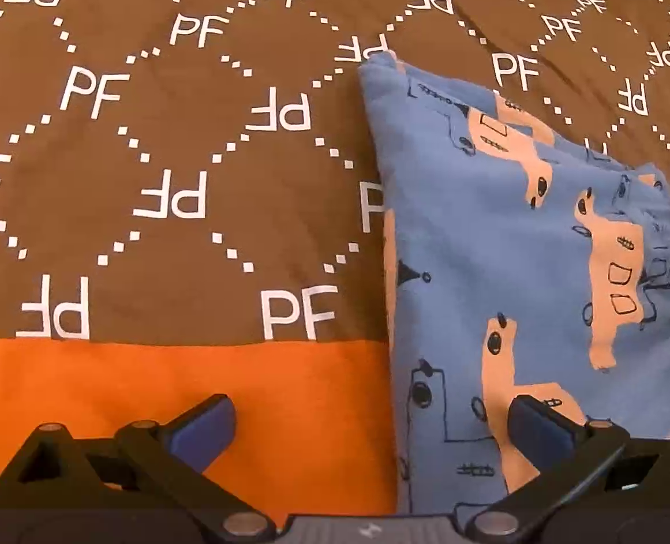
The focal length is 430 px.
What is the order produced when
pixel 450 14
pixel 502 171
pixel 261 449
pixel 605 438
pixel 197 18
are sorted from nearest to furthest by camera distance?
pixel 605 438 → pixel 261 449 → pixel 502 171 → pixel 197 18 → pixel 450 14

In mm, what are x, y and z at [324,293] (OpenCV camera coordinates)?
(-5, 9, 175)

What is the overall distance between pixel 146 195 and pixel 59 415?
97 mm

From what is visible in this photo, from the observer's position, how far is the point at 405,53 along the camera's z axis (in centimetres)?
23.4

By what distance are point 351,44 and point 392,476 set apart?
9.20 inches

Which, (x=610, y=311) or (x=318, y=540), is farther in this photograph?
(x=610, y=311)

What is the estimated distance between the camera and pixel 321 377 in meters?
0.158

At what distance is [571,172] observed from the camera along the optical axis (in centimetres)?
18.2

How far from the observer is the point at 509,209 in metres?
0.164

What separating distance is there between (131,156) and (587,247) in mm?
210

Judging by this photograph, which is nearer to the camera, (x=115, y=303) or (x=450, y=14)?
(x=115, y=303)

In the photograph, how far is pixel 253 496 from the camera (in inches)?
5.23

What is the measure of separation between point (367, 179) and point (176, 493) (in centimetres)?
16.6

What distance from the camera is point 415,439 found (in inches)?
5.06

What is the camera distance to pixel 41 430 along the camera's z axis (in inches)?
3.21

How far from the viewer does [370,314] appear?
17.4 cm

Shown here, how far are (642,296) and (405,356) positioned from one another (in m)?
0.128

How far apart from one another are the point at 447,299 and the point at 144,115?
0.162m

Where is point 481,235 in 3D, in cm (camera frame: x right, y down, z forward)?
(5.6, -1.5, 15.6)

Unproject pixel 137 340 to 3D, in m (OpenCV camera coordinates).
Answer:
(-0.076, 0.025, 0.149)

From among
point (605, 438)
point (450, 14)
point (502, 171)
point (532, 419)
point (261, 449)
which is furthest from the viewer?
point (450, 14)

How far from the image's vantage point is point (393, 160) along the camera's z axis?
16.5cm
